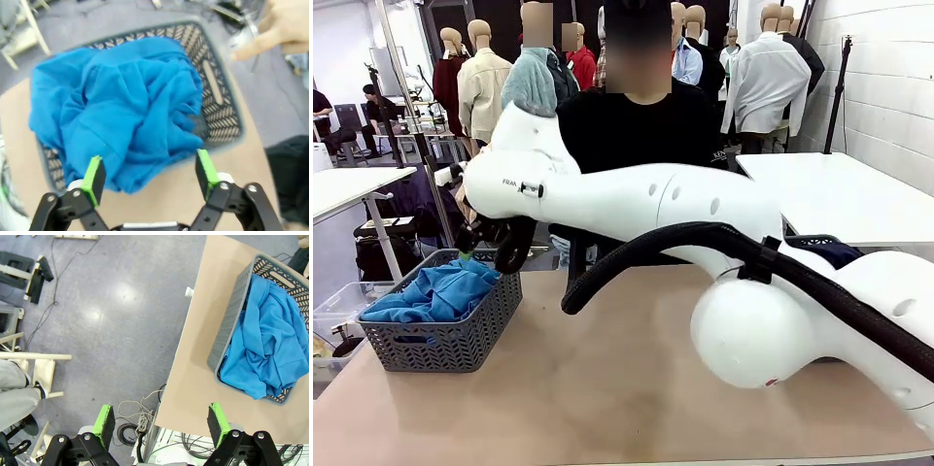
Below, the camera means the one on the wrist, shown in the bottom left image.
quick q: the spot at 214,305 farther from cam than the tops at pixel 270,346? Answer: Yes
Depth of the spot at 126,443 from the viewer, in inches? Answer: Approximately 54.6 in
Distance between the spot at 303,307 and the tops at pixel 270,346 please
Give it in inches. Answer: Approximately 7.4 in
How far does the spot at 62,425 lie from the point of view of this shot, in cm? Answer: Approximately 148.8 cm
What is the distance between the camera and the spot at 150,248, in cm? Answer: Approximately 123.1 cm
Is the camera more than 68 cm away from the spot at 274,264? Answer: No
